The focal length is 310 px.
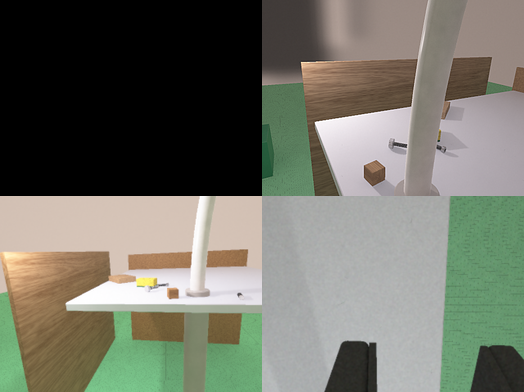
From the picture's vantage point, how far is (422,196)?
0.381m

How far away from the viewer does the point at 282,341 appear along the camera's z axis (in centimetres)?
37.9

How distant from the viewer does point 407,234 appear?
38.5cm

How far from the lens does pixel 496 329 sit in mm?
1292

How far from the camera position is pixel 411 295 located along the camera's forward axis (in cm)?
39.9

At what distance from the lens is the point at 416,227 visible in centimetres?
38.6

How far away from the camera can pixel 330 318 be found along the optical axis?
0.385 meters

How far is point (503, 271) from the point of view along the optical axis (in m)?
1.257
